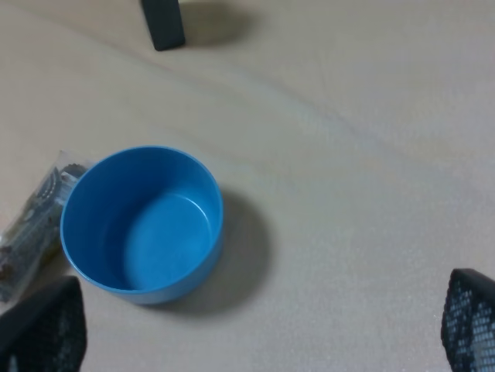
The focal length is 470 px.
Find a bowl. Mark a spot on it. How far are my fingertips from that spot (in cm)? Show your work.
Where the fingertips would meet: pixel (259, 303), depth ~ 12.0 cm
Bowl: pixel (141, 221), depth ~ 39.1 cm
Forward = object depth - fingertip depth = 39.1 - 12.0 = 27.1 cm
Right of the fingertips ~ -9.1 cm
Down from the fingertips ~ -0.1 cm
Straight-line distance = sqrt(forward**2 + right**2 + down**2) = sqrt(27.1**2 + (-9.1)**2 + (-0.1)**2) = 28.6 cm
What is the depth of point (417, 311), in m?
0.355
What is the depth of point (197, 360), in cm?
34.2
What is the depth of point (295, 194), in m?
0.402
